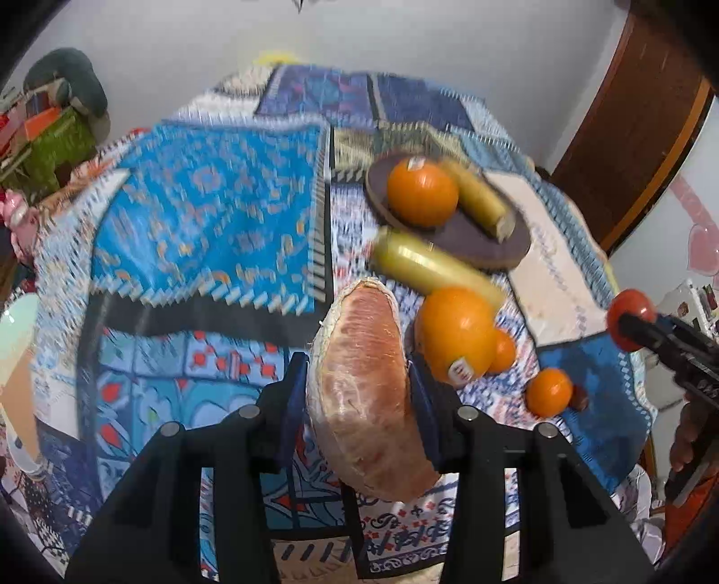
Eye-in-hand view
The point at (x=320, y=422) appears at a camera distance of 9.0 cm.
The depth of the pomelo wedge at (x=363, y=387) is 9.6 cm.
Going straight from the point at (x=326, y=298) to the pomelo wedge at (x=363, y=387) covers 10.6 cm.
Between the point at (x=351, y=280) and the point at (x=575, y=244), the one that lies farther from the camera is the point at (x=575, y=244).
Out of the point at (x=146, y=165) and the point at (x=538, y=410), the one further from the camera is the point at (x=146, y=165).
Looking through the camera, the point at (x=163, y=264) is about 18.3 cm away.
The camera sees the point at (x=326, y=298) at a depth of 19.5 cm.
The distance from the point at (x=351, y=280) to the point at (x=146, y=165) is 24.6 cm.
